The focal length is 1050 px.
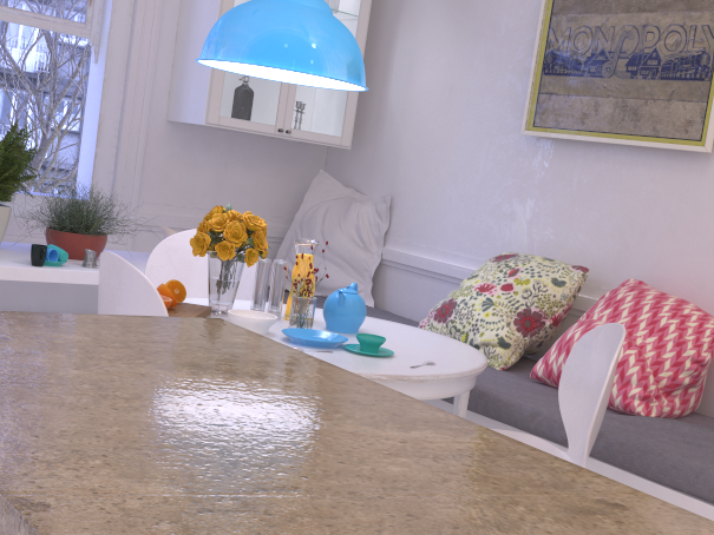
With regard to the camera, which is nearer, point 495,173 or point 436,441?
point 436,441

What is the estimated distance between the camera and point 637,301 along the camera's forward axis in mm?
3614

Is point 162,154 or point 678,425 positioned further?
point 162,154

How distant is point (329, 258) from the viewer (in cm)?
529

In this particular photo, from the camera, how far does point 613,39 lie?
13.3ft

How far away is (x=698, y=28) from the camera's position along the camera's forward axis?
3732 millimetres

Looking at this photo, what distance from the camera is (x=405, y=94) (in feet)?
17.1

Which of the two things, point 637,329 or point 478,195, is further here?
point 478,195

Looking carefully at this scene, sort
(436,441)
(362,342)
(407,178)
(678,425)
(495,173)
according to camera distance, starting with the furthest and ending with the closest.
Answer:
(407,178) > (495,173) > (678,425) > (362,342) > (436,441)

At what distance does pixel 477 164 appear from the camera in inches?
187

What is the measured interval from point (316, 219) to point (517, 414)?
2.27 meters

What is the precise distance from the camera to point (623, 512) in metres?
1.07

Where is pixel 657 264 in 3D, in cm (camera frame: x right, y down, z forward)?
(114, -1, 389)

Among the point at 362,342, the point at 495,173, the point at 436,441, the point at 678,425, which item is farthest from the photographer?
the point at 495,173

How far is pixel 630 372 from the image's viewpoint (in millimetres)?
3369

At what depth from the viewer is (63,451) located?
1.03m

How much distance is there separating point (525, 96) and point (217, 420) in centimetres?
354

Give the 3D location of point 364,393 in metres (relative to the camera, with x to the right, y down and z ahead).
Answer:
(0.01, 0.18, 1.48)

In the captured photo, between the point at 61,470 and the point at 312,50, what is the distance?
244 cm

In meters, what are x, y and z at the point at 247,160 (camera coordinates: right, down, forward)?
(-0.56, -0.55, 5.46)

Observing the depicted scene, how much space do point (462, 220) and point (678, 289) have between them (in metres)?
1.26

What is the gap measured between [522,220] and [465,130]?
588 millimetres

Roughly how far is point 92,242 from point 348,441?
10.7 feet
